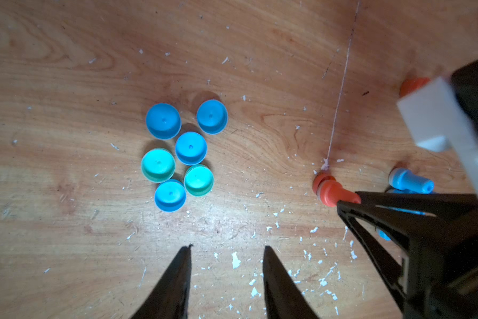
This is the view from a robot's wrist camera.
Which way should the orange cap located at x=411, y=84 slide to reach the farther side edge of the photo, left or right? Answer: Left
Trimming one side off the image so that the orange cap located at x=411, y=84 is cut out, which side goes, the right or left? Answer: Right
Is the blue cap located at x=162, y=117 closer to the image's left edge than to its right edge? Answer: Yes
